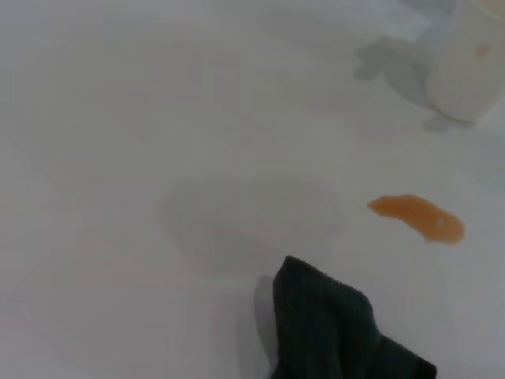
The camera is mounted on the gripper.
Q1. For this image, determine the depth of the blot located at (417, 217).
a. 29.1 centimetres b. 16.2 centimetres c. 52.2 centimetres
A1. a

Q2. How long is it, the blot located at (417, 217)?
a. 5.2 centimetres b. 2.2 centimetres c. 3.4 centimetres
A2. a

